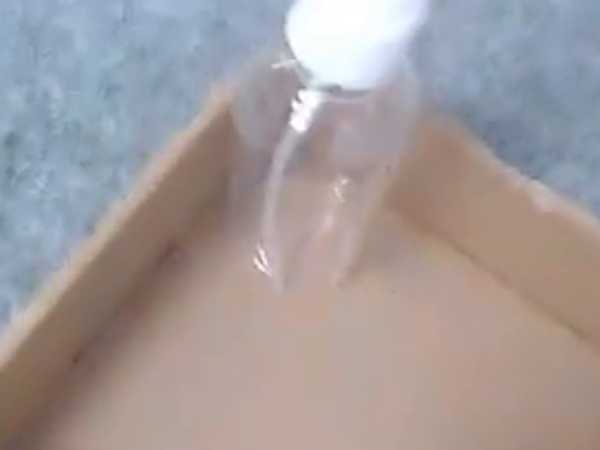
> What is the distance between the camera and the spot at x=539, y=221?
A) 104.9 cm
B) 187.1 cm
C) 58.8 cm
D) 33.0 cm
D
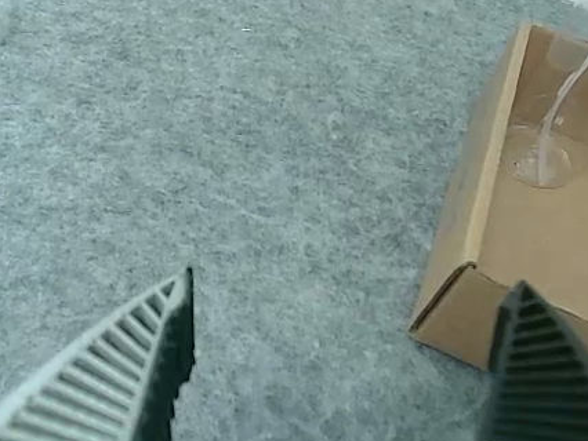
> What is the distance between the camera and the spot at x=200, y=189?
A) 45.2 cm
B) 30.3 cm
B
